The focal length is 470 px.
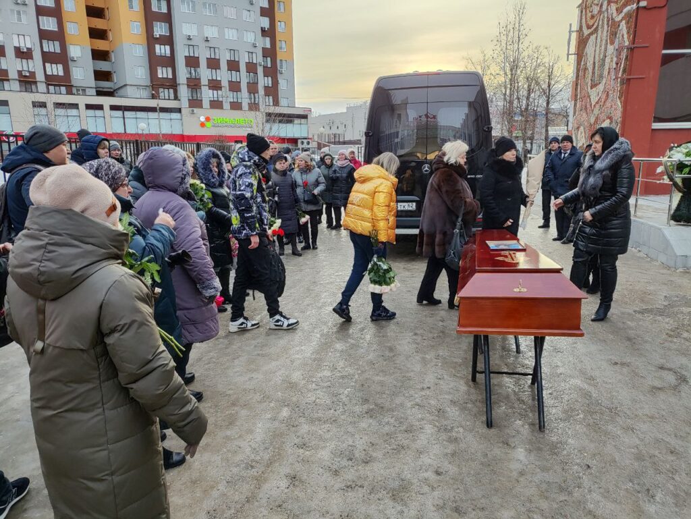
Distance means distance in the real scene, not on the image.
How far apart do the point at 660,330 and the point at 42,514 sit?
541 centimetres

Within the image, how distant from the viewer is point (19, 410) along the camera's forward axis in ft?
11.7

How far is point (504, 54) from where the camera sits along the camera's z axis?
20938mm

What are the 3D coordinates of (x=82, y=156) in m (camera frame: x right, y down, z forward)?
(-3.21, -1.26, 5.70)

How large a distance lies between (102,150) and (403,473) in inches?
213

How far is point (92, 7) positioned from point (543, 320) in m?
64.9

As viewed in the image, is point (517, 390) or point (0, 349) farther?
point (0, 349)

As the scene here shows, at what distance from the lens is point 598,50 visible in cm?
1352

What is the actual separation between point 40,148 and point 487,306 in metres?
3.31

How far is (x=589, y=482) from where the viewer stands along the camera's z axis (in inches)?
103

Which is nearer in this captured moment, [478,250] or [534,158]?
[478,250]

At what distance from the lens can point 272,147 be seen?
520 cm

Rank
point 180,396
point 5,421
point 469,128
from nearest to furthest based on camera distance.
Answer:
point 180,396
point 5,421
point 469,128

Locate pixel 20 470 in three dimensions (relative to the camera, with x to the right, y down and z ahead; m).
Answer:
(-2.00, 1.29, 2.86)

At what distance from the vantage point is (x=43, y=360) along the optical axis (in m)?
1.63

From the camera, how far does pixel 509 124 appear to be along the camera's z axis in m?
22.4

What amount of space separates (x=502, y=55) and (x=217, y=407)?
22001 millimetres

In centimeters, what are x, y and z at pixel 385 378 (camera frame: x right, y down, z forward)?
(34, 100, 392)

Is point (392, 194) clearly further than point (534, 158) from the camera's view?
No

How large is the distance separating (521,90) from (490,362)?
2274cm

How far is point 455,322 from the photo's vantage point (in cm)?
515

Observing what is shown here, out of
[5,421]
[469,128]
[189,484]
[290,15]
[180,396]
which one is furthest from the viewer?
[290,15]

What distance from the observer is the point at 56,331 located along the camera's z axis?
1.58 m
